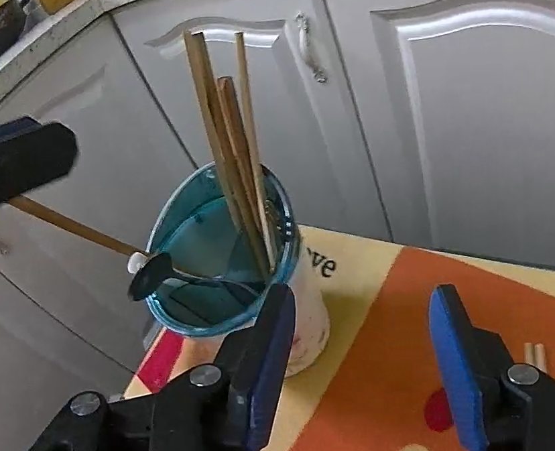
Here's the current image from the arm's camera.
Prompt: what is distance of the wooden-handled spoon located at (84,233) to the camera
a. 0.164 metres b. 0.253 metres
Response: b

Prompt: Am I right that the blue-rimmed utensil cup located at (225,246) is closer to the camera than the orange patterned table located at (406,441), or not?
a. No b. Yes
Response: a

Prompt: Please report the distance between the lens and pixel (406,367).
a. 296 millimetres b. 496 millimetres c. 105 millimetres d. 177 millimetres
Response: a

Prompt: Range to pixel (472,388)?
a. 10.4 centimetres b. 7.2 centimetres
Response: b

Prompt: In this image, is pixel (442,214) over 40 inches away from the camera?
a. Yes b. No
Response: b

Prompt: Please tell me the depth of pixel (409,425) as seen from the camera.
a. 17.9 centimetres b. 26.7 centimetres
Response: b

